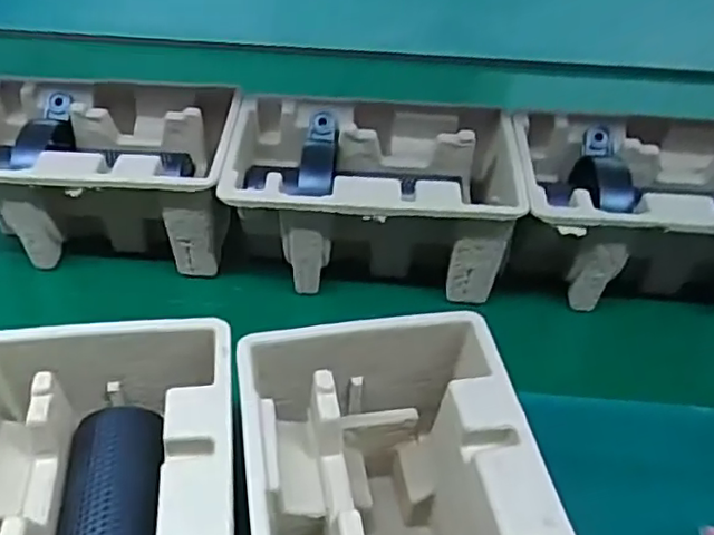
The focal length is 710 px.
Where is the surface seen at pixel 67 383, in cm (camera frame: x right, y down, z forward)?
(-17.2, 6.9, 41.1)

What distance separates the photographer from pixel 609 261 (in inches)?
21.21

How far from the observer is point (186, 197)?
522mm

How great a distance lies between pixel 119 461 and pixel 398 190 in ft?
0.88

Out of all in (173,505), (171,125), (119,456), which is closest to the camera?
(173,505)

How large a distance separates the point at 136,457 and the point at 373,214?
0.23 metres

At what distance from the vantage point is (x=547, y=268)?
58.1cm

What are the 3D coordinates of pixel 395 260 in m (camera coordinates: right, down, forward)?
(0.032, -0.006, 0.586)

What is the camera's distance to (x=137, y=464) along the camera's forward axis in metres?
0.37

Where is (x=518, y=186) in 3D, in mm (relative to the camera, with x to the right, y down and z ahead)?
(117, -59, 517)

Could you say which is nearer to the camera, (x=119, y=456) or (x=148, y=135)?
(x=119, y=456)

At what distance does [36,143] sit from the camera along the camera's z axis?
1.781 feet

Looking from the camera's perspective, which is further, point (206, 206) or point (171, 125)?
point (171, 125)

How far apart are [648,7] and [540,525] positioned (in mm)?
1032

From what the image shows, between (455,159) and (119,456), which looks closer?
(119,456)

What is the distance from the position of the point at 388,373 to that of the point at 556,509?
138 mm

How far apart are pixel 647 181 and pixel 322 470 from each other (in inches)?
14.46

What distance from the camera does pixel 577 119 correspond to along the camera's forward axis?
59.1 centimetres

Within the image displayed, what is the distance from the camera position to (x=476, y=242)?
529 mm

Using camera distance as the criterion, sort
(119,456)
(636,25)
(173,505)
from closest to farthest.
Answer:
(173,505)
(119,456)
(636,25)

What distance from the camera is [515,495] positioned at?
0.33 m

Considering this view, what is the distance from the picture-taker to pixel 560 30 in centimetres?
114.4

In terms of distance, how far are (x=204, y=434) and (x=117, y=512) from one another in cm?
5.6
